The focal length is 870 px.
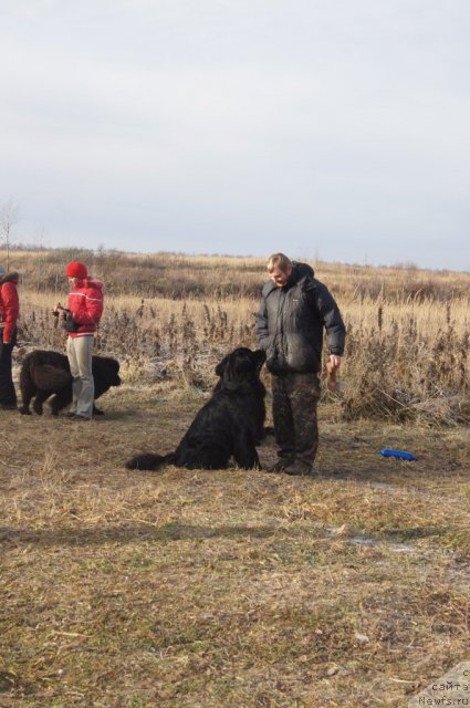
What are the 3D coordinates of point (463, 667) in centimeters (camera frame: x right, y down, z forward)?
(100, 137, 379)

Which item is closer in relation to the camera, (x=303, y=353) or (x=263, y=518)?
(x=263, y=518)

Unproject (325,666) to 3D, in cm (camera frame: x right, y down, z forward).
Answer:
(40, 138, 383)

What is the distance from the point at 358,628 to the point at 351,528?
1731 millimetres

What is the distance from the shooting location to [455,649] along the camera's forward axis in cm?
395

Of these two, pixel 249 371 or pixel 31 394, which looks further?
pixel 31 394

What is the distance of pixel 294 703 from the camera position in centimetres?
352

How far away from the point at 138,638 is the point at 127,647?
93mm

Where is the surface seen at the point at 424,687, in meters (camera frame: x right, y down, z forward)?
(0.79, 1.39, 3.63)

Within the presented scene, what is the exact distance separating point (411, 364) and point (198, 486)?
5.43m

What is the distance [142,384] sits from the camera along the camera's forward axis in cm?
1340

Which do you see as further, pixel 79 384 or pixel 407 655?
pixel 79 384

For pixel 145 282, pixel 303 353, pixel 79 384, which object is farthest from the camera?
pixel 145 282

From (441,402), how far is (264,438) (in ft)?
9.45

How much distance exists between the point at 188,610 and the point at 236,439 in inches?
132

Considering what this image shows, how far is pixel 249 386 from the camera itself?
7809 mm

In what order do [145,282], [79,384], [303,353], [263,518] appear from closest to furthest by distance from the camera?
[263,518], [303,353], [79,384], [145,282]

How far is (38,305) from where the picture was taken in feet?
70.0

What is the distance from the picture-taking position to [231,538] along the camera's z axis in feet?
18.5

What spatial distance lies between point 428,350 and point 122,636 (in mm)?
8545

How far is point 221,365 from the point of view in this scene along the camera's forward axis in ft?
26.2

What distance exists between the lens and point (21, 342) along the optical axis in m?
16.7

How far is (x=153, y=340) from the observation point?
1563 centimetres
